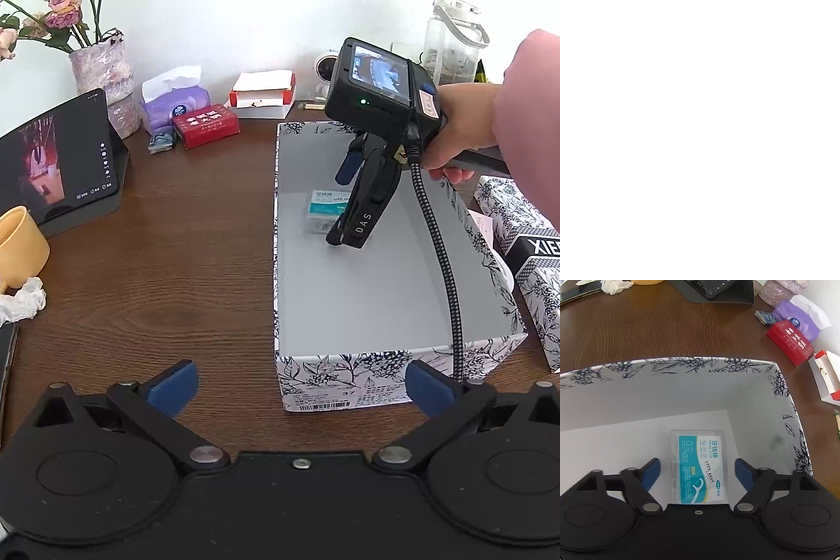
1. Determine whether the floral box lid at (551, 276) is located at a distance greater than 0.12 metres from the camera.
Yes
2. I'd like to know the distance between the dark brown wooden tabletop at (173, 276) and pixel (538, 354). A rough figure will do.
Approx. 0.39 metres
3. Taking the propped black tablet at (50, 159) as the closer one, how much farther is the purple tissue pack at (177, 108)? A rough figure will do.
Approx. 0.14 metres
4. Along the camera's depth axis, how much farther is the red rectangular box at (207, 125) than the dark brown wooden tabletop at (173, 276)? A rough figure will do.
Approx. 0.17 metres
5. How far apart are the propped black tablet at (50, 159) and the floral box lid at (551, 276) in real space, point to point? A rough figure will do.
Approx. 0.71 metres
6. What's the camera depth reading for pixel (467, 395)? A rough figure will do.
Approx. 0.08 metres
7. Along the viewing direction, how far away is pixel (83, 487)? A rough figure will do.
Approx. 0.04 metres
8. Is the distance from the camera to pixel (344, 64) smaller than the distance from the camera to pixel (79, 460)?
No
